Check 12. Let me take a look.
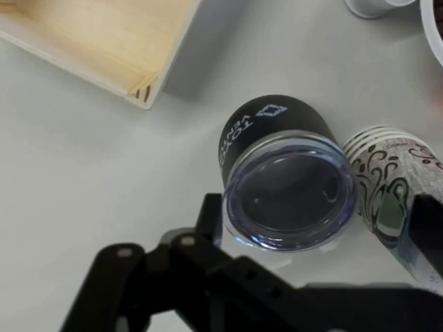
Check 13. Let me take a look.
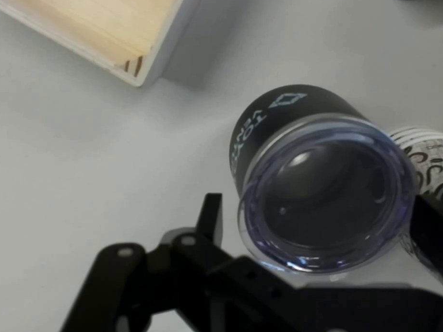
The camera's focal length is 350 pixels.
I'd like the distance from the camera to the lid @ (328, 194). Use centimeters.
approximately 16.0 cm
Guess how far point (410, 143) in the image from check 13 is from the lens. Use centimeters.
approximately 24.0 cm
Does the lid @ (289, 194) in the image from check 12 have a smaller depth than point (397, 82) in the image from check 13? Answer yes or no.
yes
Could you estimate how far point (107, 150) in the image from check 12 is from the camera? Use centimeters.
approximately 31.7 cm
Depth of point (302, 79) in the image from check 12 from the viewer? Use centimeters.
approximately 29.1 cm
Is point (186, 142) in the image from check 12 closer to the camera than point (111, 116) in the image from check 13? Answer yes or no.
no
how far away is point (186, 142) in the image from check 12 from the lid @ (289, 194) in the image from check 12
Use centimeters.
approximately 13.4 cm
